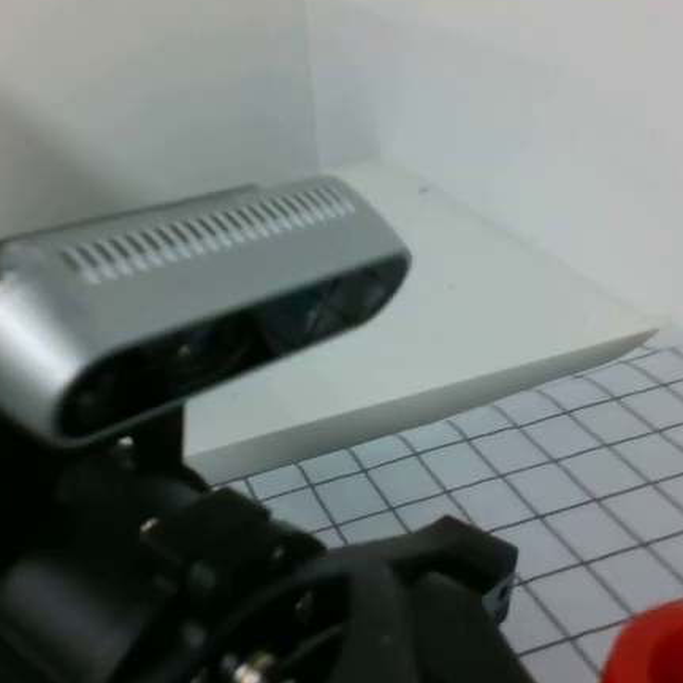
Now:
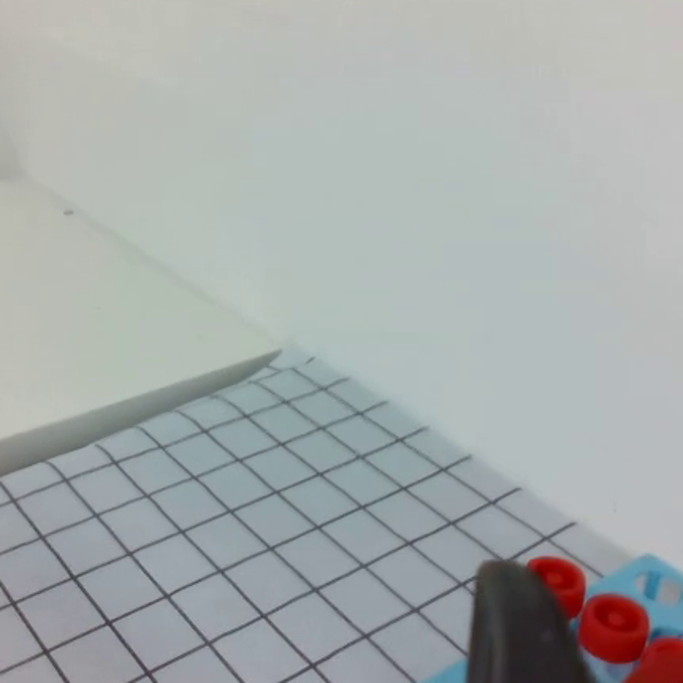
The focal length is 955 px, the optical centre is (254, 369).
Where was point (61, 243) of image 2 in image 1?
[416, 220]
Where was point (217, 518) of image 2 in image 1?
[579, 507]
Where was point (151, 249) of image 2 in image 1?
[511, 223]
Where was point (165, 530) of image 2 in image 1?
[520, 512]
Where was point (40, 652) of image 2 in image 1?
hidden
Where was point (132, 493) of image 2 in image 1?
[483, 473]
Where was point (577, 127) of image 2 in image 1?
out of view
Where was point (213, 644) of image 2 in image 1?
[572, 637]
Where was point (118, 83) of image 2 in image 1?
[482, 50]
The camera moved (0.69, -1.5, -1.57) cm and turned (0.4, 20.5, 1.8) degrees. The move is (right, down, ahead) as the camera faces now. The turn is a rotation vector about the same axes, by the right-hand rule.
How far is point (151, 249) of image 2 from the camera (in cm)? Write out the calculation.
In image 1: (511, 223)
Lens distortion: small
With the camera's turn undone = (511, 223) rotated by (-0.4, -20.5, -1.8) degrees = (159, 232)
Parallax in y = 232 - 249 = -17 px
Pixels from centre = 232 - 369 = -137 px
Depth = (focal length * move down - pixels from centre * move ahead) / parallax = (955 * (-1.5) - (-137) * (-1.57)) / (-17) = (-1432.5 - 215.09) / (-17) = -1647.59 / (-17) = 96.9 cm
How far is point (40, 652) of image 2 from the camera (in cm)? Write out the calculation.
In image 1: hidden, so can't triangulate
Depth by eye ~ 52.6 cm
